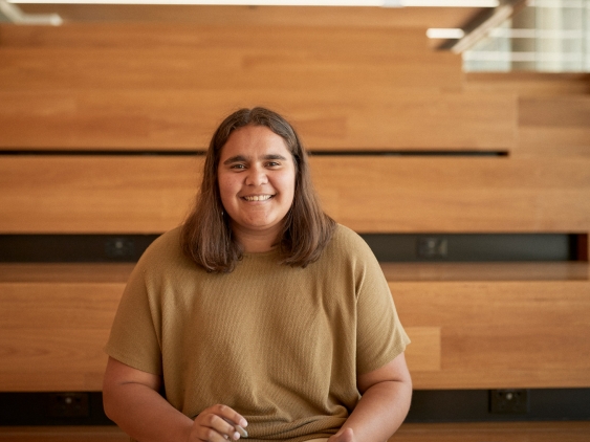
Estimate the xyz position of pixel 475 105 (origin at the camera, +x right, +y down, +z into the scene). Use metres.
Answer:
(0.55, -0.35, 2.18)

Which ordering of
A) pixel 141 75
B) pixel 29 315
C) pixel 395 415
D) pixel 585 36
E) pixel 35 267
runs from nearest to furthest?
pixel 395 415 → pixel 29 315 → pixel 35 267 → pixel 141 75 → pixel 585 36

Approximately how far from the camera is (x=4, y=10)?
164 inches

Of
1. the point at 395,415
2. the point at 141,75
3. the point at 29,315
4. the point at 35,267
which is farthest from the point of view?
the point at 141,75

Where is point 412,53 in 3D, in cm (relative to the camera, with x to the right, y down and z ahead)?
(48, -69, 291)

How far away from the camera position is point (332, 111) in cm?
215

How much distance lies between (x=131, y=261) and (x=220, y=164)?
103cm

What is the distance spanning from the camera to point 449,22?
540 centimetres

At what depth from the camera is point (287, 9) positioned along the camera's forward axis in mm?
4908

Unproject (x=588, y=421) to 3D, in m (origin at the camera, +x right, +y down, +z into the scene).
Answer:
(0.70, 0.48, 1.70)

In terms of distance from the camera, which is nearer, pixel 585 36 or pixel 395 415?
pixel 395 415

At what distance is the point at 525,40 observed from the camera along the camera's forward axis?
504 cm

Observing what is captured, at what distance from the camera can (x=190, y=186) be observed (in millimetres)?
1998

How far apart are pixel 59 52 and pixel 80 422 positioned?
1545 millimetres

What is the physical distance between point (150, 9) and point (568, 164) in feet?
11.8

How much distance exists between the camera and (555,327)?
1.63 m

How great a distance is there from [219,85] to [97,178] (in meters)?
0.77

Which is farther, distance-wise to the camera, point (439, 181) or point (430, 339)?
point (439, 181)

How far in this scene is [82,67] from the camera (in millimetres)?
2595

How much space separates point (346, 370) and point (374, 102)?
1265 millimetres

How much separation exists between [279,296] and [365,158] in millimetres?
1085

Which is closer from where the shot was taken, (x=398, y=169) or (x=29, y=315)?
(x=29, y=315)

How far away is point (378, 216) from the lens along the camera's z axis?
2.03 meters
